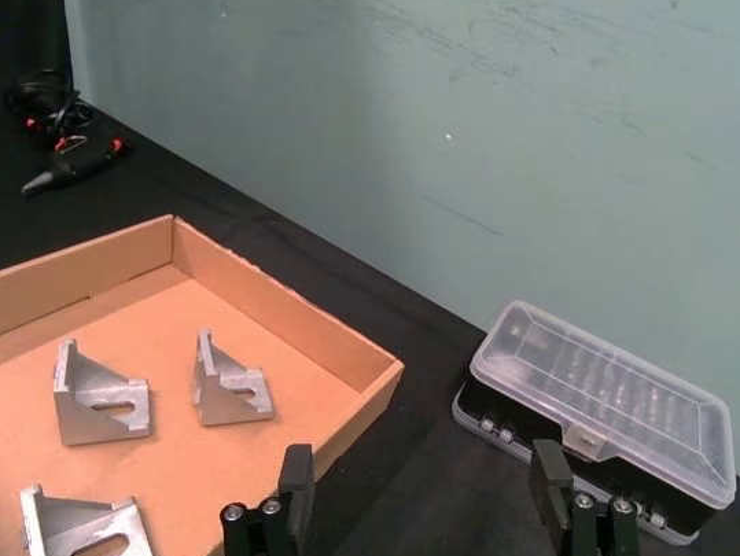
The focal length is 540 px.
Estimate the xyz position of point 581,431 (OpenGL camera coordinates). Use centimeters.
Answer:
(11.9, -8.7, -30.3)

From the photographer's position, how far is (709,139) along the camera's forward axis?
0.518m

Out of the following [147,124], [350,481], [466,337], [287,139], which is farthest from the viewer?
[147,124]

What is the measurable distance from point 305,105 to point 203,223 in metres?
0.383

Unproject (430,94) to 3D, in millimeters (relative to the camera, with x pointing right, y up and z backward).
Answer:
(75, 228, -665)

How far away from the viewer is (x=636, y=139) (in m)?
0.555

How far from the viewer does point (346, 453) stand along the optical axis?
0.307 m

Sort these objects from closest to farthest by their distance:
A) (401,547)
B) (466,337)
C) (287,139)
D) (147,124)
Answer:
1. (401,547)
2. (466,337)
3. (287,139)
4. (147,124)

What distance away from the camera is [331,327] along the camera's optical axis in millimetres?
337

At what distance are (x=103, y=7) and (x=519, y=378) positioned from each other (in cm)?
100.0

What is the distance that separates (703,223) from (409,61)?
1.254 feet

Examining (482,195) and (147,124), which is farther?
(147,124)

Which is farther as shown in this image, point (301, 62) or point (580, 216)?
point (301, 62)

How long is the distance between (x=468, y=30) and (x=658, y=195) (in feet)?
0.914

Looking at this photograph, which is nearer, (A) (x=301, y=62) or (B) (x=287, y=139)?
(A) (x=301, y=62)

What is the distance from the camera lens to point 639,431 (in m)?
0.305

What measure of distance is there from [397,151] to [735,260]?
41.2cm

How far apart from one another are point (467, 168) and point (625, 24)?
0.231m

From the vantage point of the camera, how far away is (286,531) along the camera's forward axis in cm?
13.0

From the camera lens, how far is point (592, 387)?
326 millimetres

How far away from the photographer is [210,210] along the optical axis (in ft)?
1.560

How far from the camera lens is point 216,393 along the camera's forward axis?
279 millimetres

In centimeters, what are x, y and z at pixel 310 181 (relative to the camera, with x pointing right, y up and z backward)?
(-9.0, 14.7, -82.9)
